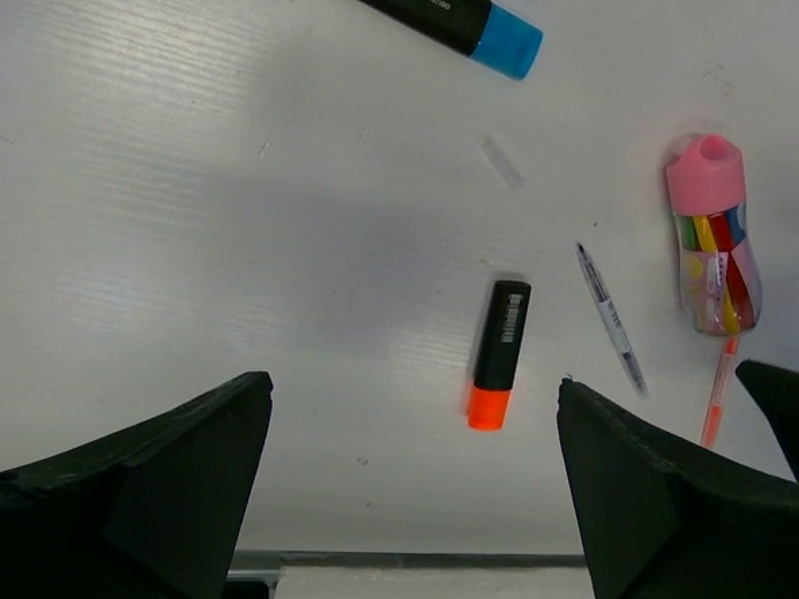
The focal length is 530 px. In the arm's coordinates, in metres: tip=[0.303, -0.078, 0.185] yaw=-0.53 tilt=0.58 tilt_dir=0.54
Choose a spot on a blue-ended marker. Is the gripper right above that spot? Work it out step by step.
Blue-ended marker: pixel (481, 30)
Spot straight below the gripper: (334, 249)
Offset right in the image ≈ 0.077 m
Offset up in the image ≈ 0.112 m
Image right, in the arm's axes = (cos(yaw), sin(yaw)) = (cos(-0.53), sin(-0.53)) = (0.863, -0.506)
Image up, in the arm's axes = (-sin(yaw), cos(yaw)) = (0.506, 0.863)
Move = offset right × image right + offset up × image up = 0.077 × (0.863, -0.506) + 0.112 × (0.506, 0.863) = (0.123, 0.058) m
Goal = tip + move = (0.303, -0.078) + (0.123, 0.058) = (0.426, -0.020) m
Length of the move = √(0.123² + 0.058²) = 0.136 m
Lined up (within 0.02 m)? 0.136 ≥ 0.02, so no
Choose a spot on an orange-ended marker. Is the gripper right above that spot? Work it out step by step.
Orange-ended marker: pixel (730, 350)
Spot straight below the gripper: (334, 249)
Offset right in the image ≈ 0.304 m
Offset up in the image ≈ -0.100 m
Image right, in the arm's axes = (cos(yaw), sin(yaw)) = (cos(-0.53), sin(-0.53)) = (0.863, -0.506)
Image up, in the arm's axes = (-sin(yaw), cos(yaw)) = (0.506, 0.863)
Move = offset right × image right + offset up × image up = 0.304 × (0.863, -0.506) + (-0.100) × (0.506, 0.863) = (0.212, -0.240) m
Goal = tip + move = (0.303, -0.078) + (0.212, -0.240) = (0.515, -0.318) m
Length of the move = √(0.212² + (-0.240)²) = 0.320 m
Lined up (within 0.02 m)? 0.320 ≥ 0.02, so no
